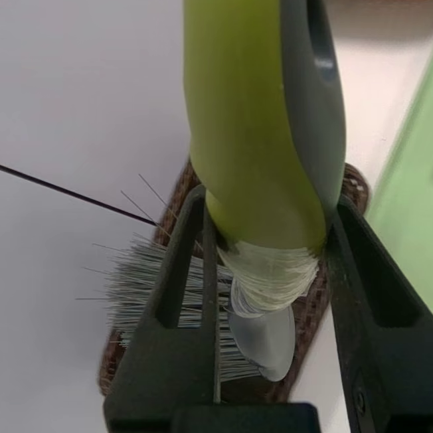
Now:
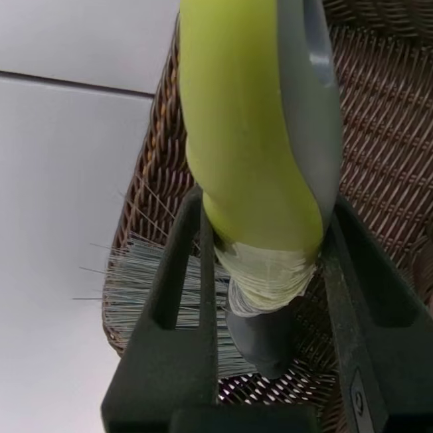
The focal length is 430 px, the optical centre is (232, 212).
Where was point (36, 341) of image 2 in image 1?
[51, 387]
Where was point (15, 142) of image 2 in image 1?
[85, 237]
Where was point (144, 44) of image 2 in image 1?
[158, 196]
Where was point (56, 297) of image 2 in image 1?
[74, 352]
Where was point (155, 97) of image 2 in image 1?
[159, 225]
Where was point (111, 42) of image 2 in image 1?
[143, 192]
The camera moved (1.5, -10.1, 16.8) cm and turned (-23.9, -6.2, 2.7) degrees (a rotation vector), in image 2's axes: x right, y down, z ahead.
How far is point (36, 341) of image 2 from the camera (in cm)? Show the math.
Same point in image 1: (51, 387)
Lens distortion: small
Without the rotation = (51, 387) rotated by (23.9, 6.2, -2.7) degrees = (119, 202)
Disparity in y = 202 - 341 = -139 px
Pixels from centre = 202 - 212 = -10 px
Depth = (focal length · move down - pixels from centre · move ahead) / disparity = (430 · (-10.1) - (-10) · 16.8) / (-139) = (-4343 - (-168)) / (-139) = -4175 / (-139) = 30.0 cm
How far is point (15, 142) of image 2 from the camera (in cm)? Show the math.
Same point in image 1: (85, 237)
Lens distortion: small
Without the rotation = (85, 237) rotated by (23.9, 6.2, -2.7) degrees = (126, 59)
Disparity in x = 126 - 15 = 111 px
Pixels from centre = 126 - 232 = -106 px
Depth = (focal length · move right - pixels from centre · move ahead) / disparity = (430 · 1.5 - (-106) · 16.8) / 111 = (645 - (-1780.8)) / 111 = 2425.8 / 111 = 21.9 cm
